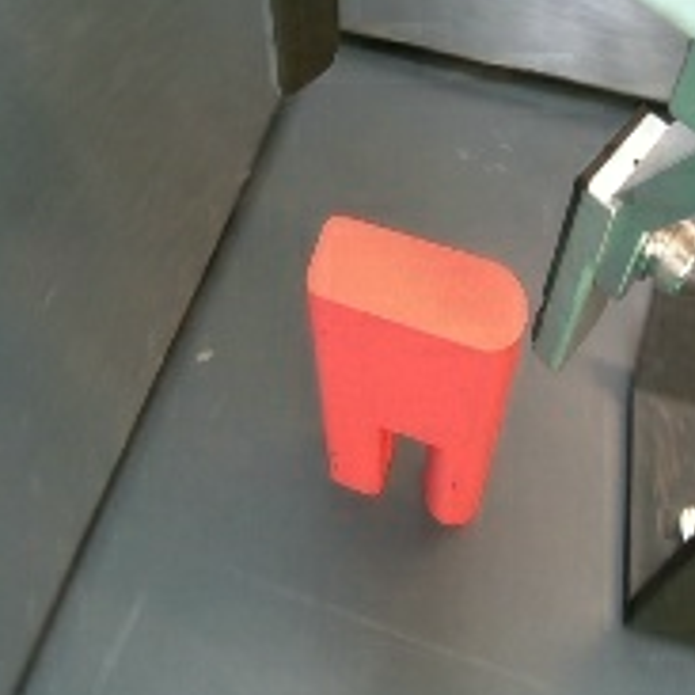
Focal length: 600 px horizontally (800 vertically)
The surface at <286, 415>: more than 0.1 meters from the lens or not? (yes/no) Yes.
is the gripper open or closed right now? can't tell from this view
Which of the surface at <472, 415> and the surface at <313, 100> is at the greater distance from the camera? The surface at <313, 100>.
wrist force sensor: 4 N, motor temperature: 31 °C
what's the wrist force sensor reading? the wrist force sensor reads 4 N.
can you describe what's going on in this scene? a reddish-orange block with a notch cut into its lower end stands on a grey surface. dark panels surround the area, and a green metal part with a flat dark pad comes in from the right.
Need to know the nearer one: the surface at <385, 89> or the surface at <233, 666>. The surface at <233, 666>.
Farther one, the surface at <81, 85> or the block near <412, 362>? The surface at <81, 85>.
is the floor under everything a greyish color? yes, the surface is grey.
